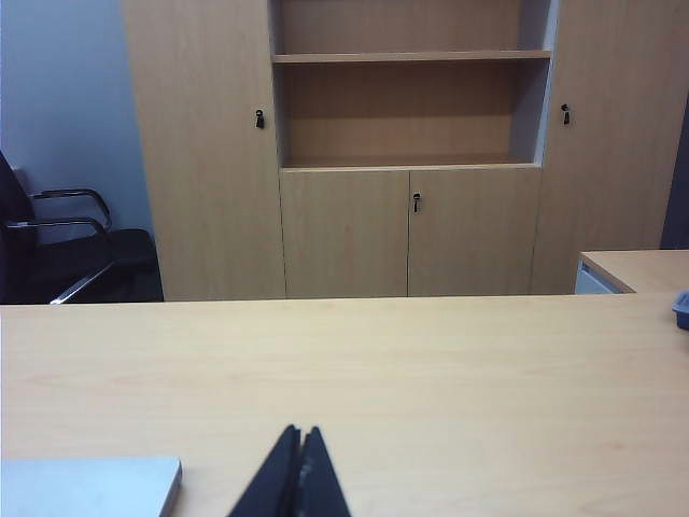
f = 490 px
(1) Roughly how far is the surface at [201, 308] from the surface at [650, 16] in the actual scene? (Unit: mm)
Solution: approximately 1883 millimeters
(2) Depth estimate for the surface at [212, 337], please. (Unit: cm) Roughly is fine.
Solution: approximately 67 centimeters
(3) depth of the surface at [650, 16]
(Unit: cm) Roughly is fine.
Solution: approximately 175 centimeters
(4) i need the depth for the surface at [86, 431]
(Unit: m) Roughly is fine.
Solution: approximately 0.49 meters
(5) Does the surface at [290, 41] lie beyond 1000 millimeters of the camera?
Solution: yes
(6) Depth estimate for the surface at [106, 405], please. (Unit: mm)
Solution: approximately 530 millimeters
